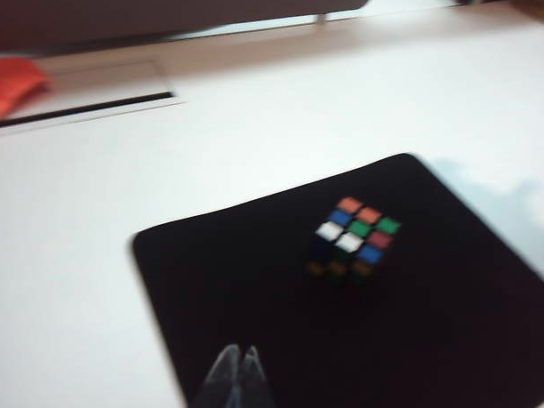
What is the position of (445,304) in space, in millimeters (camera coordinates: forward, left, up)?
(375, -162, -94)

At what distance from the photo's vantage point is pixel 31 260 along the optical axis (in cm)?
36.9

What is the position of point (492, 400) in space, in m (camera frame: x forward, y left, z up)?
(0.322, -0.178, -0.158)

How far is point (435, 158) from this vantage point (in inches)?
20.40

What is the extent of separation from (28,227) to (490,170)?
1.741ft

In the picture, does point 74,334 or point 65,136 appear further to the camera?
point 65,136

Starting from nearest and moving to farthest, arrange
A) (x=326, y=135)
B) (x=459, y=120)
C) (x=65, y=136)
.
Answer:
(x=65, y=136) → (x=326, y=135) → (x=459, y=120)

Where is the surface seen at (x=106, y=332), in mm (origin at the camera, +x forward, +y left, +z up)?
(334, 135, -104)

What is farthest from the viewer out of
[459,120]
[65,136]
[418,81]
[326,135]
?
[418,81]

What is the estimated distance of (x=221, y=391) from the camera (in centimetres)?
8.2

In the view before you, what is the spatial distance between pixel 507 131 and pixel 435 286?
0.319 meters

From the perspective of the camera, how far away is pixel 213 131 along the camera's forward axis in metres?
0.510

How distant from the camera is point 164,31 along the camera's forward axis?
0.612 m

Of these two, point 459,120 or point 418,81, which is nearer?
point 459,120

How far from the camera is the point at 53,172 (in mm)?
438

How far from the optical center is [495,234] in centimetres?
43.9

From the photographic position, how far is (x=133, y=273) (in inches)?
14.58

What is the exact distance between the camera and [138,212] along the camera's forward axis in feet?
1.364

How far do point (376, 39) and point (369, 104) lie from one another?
0.674ft

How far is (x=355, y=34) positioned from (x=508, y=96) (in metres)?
0.277

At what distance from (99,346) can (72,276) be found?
0.072 meters

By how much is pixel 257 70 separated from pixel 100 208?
0.323 metres

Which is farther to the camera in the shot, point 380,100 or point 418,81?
point 418,81
